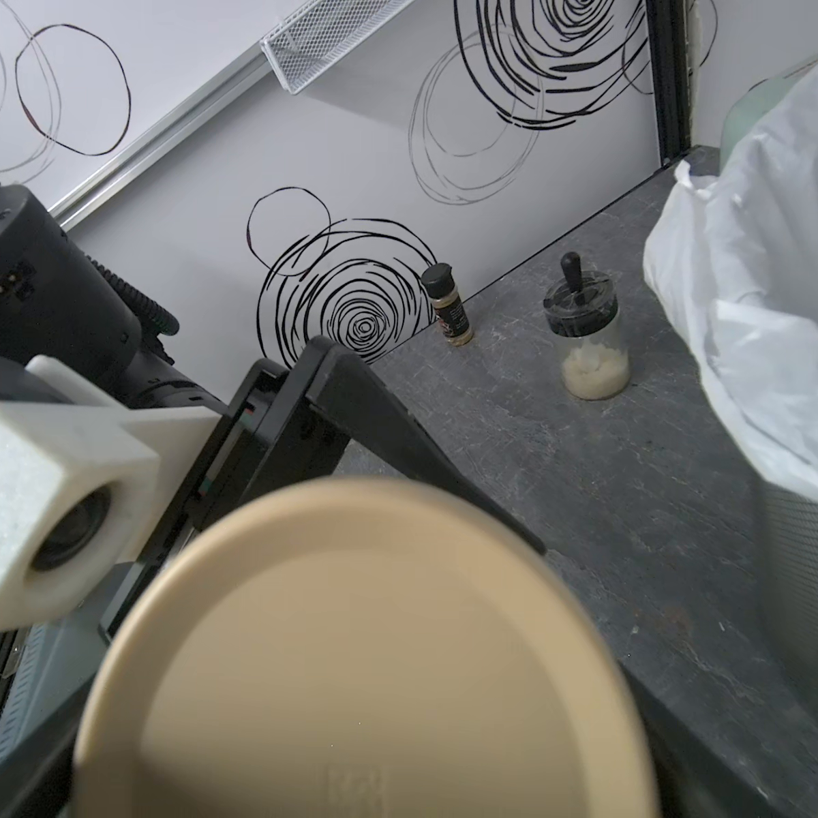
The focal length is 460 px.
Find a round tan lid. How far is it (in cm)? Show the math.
Pixel: (360, 660)
Edge pixels: (111, 648), (605, 648)
Apparent span = 605 − 111 = 494 px
Actual span ≈ 6.6 cm
Depth = focal length × actual span ÷ apparent span = 460 × 6.6 ÷ 494 = 6.1 cm
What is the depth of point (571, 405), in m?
0.492
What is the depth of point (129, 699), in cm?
6.4
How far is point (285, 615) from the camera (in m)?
0.064
